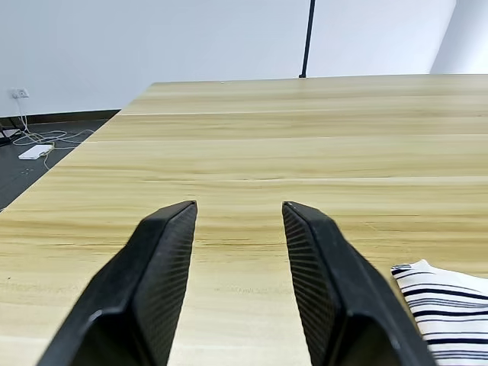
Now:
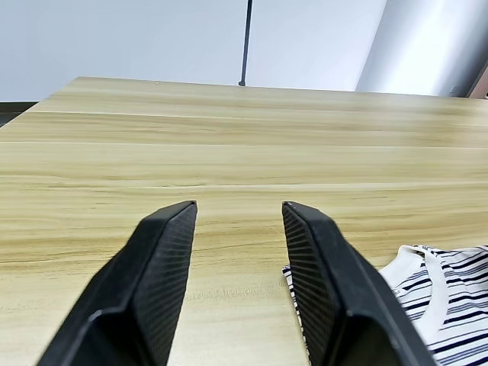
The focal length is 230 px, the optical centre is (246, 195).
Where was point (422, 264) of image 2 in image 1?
out of view
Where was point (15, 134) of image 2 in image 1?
[111, 135]
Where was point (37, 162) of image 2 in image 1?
[132, 158]
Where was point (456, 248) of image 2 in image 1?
out of view
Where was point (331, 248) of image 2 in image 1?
on the gripper
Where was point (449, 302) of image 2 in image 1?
out of view
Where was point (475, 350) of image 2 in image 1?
out of view
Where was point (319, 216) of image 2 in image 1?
on the gripper
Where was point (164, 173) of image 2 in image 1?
[242, 167]
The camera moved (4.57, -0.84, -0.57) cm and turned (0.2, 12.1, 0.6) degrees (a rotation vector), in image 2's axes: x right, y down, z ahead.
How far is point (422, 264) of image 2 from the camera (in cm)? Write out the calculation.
Same point in image 1: out of view, so can't triangulate
Depth ≈ 26.1 cm
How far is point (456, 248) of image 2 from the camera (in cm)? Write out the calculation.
Same point in image 1: out of view, so can't triangulate
Depth ≈ 29.1 cm
